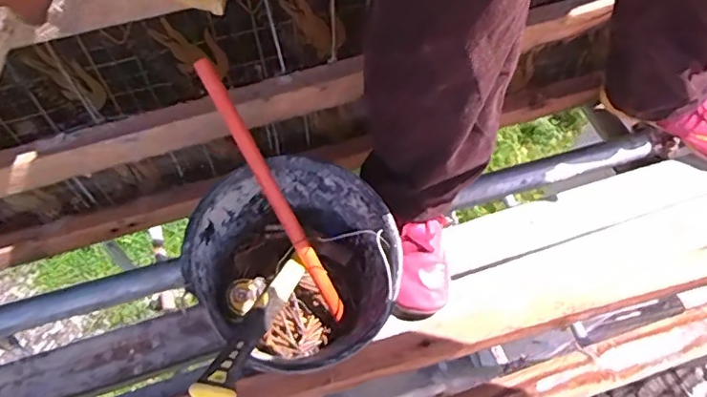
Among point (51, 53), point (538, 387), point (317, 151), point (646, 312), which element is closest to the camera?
point (51, 53)

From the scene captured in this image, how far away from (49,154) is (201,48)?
254mm

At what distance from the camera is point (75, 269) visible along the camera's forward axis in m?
1.632

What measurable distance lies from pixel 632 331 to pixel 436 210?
0.333 m

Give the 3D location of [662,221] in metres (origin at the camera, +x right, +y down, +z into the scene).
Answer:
(0.499, 0.038, 0.901)

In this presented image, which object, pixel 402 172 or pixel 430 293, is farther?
pixel 430 293

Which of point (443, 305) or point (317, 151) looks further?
point (317, 151)

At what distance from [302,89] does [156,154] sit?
23.2cm

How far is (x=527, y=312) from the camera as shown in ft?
2.543

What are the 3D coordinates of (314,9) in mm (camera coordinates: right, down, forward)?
(-53, -258, 758)

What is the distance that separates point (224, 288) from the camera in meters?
0.796

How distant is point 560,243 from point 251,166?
19.83 inches

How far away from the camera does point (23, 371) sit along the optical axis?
0.807 meters

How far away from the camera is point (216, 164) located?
93.5 cm

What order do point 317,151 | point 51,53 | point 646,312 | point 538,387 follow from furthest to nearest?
point 317,151 > point 646,312 > point 538,387 > point 51,53

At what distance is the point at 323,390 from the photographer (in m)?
0.724

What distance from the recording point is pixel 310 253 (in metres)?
0.740

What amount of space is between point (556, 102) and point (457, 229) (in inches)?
13.62

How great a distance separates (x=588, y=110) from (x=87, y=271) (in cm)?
141.4

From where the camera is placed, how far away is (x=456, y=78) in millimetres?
506

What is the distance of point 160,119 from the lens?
787 mm

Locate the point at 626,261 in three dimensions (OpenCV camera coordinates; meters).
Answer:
(0.414, 0.095, 0.847)

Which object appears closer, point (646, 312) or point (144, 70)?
point (144, 70)
